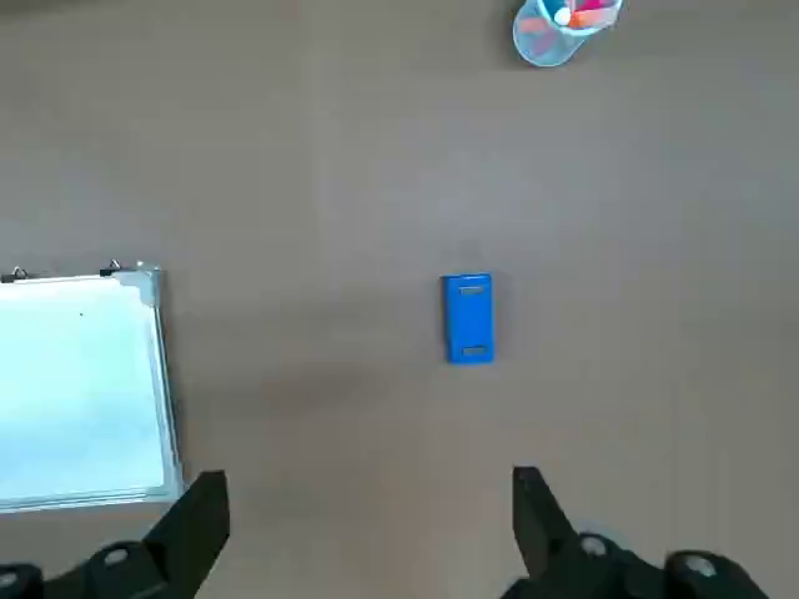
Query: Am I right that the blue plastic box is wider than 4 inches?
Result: No.
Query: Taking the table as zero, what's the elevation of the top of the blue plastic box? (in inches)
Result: 1.2
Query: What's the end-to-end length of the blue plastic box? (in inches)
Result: 4.2
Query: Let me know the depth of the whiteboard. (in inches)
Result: 23.7
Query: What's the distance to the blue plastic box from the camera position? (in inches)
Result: 22.5
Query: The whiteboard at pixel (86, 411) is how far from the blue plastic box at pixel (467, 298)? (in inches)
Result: 19.5
